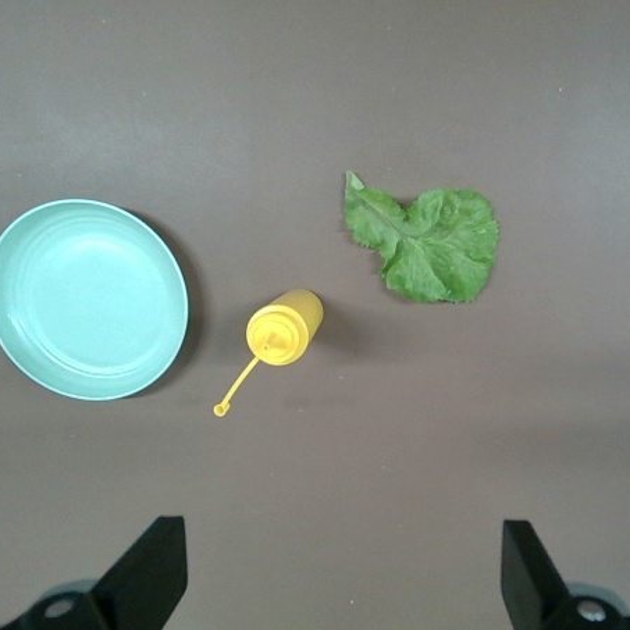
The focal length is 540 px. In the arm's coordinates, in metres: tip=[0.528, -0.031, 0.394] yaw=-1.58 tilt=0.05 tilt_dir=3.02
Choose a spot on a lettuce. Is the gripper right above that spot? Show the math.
Lettuce: pixel (430, 244)
Where the gripper would land: (372, 331)
Offset right in the picture ≈ 0.058 m
Offset up in the picture ≈ 0.089 m
Picture right, in the arm's axes = (cos(yaw), sin(yaw)) = (cos(-1.58), sin(-1.58)) = (-0.009, -1.000)
Picture up, in the arm's axes = (-sin(yaw), cos(yaw)) = (1.000, -0.009)
Move = offset right × picture right + offset up × picture up = 0.058 × (-0.009, -1.000) + 0.089 × (1.000, -0.009) = (0.088, -0.059) m
New position = tip + move = (0.528, -0.031) + (0.088, -0.059) = (0.616, -0.090) m
Distance to move = √(0.088² + (-0.059)²) = 0.106 m
Lined up (within 0.02 m)? 0.106 ≥ 0.02, so no
